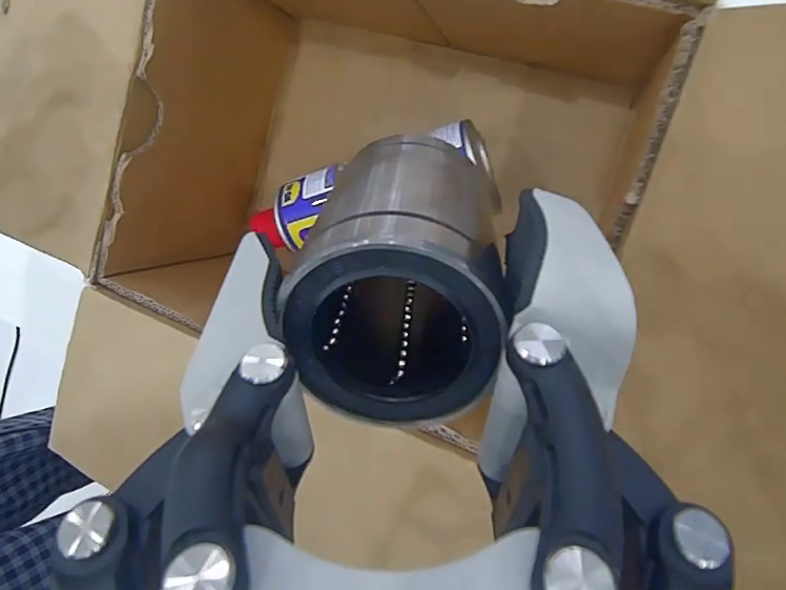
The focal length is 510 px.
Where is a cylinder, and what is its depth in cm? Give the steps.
Position in the image: (392, 305)
Endpoints: (371, 144), (409, 423)
Span in pixels = sqrt((409 - 371)**2 + (423 - 144)**2) = 282 px
Real span ~ 7.3 cm
Depth = focal length * real span / span in pixels = 510 * 7.3 / 282 = 13.2 cm
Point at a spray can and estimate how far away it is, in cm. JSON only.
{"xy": [298, 201], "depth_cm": 37.7}
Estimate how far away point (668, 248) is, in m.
0.207
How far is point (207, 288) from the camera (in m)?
0.369
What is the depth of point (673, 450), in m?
0.191
